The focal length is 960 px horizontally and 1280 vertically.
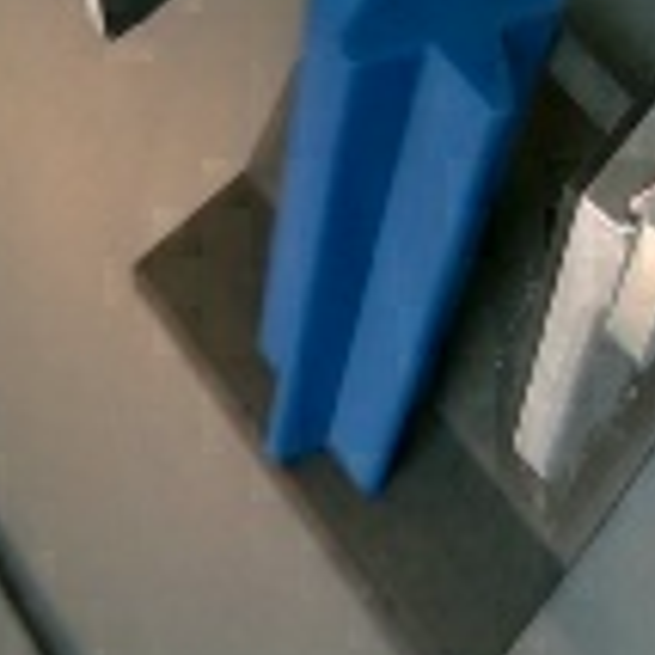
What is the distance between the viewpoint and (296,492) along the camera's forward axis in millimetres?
233

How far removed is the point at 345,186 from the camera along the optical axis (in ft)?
0.57

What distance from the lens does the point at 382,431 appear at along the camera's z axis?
0.21 metres

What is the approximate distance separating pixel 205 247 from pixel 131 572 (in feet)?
0.32

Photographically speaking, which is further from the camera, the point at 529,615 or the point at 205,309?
the point at 205,309

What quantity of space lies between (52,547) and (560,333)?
0.25 meters

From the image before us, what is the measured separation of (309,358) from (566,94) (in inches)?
3.02

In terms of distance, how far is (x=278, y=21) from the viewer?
27.1 cm

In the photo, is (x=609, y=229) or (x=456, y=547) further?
(x=456, y=547)

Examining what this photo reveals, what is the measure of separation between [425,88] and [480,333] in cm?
8.8

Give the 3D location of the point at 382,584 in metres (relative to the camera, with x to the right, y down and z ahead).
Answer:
(0.013, 0.046, 0.225)

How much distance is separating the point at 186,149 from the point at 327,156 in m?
0.13

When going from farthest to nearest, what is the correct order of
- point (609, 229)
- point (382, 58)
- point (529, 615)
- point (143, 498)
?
point (143, 498) > point (529, 615) > point (382, 58) > point (609, 229)

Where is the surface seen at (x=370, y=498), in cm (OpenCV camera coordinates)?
(1.0, 3.2, 23.4)

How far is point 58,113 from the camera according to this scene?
1.032ft

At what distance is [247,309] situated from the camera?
25.2 centimetres

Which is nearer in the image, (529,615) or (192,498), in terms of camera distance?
(529,615)

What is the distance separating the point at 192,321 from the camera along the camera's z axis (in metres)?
0.25

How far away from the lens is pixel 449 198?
16.6 cm

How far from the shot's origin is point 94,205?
0.31 m

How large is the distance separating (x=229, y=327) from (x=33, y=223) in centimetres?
10.8

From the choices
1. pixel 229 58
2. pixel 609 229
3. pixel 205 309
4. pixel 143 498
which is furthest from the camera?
pixel 143 498

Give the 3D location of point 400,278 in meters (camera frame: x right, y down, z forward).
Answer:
(0.014, -0.007, 0.186)
